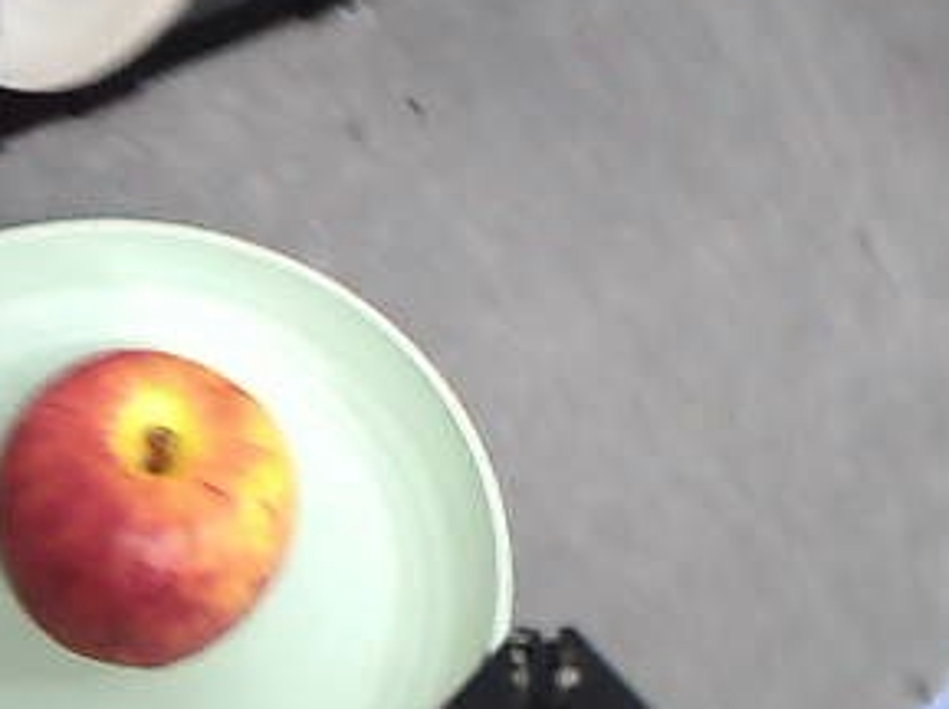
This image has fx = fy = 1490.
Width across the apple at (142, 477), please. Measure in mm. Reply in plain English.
To grasp the apple at (142, 477), the gripper must open about 74mm.
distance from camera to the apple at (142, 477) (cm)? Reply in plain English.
From the lens, the apple at (142, 477) is about 35cm away.
